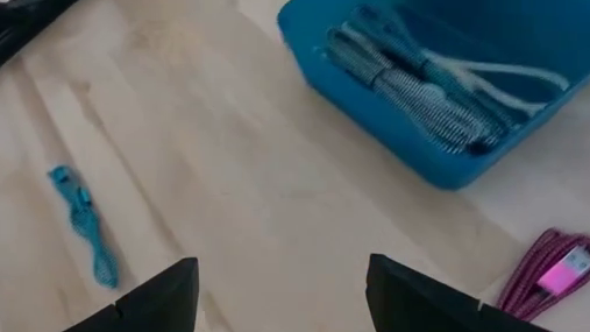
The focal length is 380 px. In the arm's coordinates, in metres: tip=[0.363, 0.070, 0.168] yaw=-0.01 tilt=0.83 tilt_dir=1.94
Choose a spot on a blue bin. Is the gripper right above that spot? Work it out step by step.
Blue bin: at (546, 30)
Where the gripper would land: (355, 324)
Gap right in the picture ≈ 0.145 m
Gap up in the picture ≈ 0.176 m
Picture right, in the arm's axes = (cos(yaw), sin(yaw)) = (cos(-0.01), sin(-0.01)) = (1.000, -0.010)
Picture up, in the arm's axes = (-sin(yaw), cos(yaw)) = (0.010, 1.000)
Move = gap right × picture right + gap up × picture up = 0.145 × (1.000, -0.010) + 0.176 × (0.010, 1.000) = (0.147, 0.175) m
Target = tip + move = (0.363, 0.070) + (0.147, 0.175) = (0.510, 0.245) m
Distance to move = √(0.147² + 0.175²) = 0.229 m
Lined up (within 0.02 m)? 0.229 ≥ 0.02, so no
